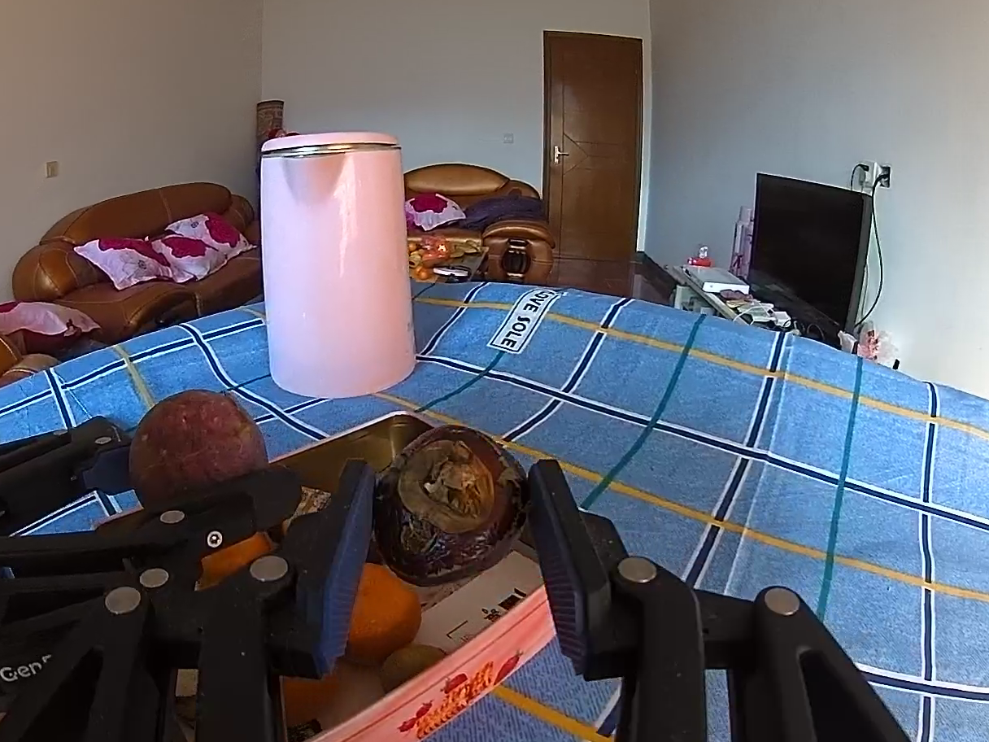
* **the tall pink kettle width, estimated:** 0.122 metres
* **the tall pink kettle camera depth:** 0.396 metres
* **3D distance between the tall pink kettle at x=340, y=321 and the smaller dark brown fruit at x=195, y=438:** 0.264 metres
